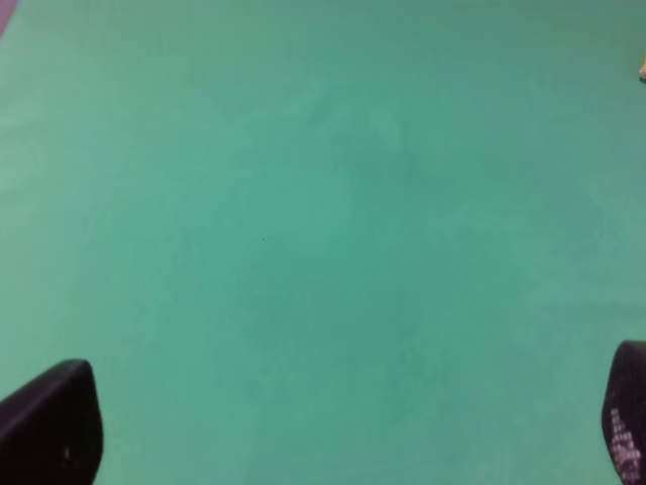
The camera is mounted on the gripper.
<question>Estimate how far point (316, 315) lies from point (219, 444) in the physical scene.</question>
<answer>94 millimeters</answer>
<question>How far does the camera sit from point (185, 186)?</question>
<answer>425 millimeters</answer>
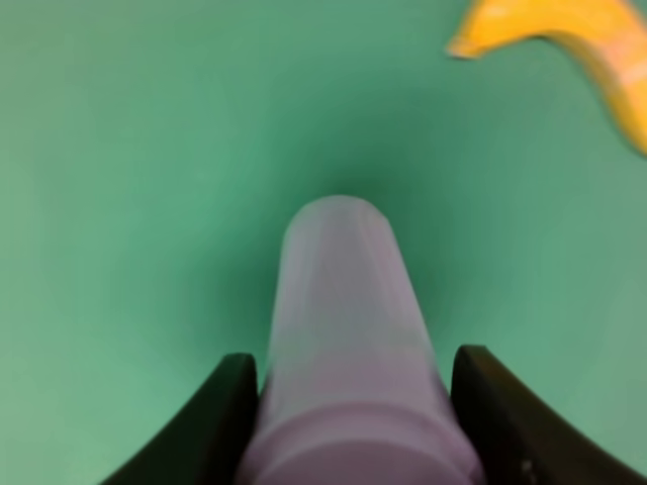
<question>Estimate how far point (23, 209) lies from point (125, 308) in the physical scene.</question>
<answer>68 millimeters</answer>
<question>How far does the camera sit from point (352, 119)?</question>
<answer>342 millimeters</answer>
